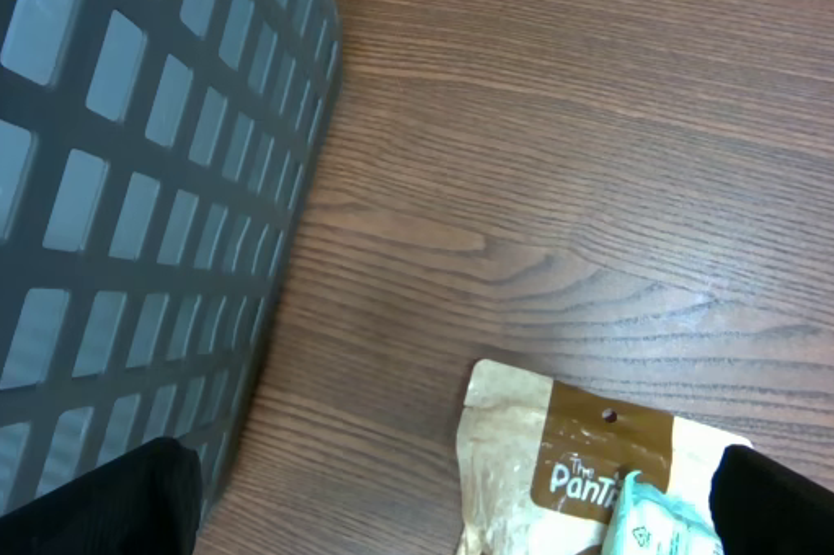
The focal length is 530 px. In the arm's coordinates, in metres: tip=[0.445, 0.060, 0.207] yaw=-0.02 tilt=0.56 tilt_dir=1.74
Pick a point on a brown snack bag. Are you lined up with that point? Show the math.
Brown snack bag: at (554, 439)
Going straight down, the gripper lands at: (488, 380)
Error right in the picture ≈ 0.034 m
Error up in the picture ≈ -0.029 m
Picture right, in the arm's axes = (cos(yaw), sin(yaw)) = (cos(-0.02), sin(-0.02)) = (1.000, -0.020)
Picture up, in the arm's axes = (-sin(yaw), cos(yaw)) = (0.020, 1.000)
Move = error right × picture right + error up × picture up = 0.034 × (1.000, -0.020) + (-0.029) × (0.020, 1.000) = (0.033, -0.030) m
Target = tip + move = (0.445, 0.060) + (0.033, -0.030) = (0.478, 0.030) m
Distance to move = √(0.033² + (-0.030)²) = 0.045 m
Lined up (within 0.02 m)? 0.045 ≥ 0.02, so no
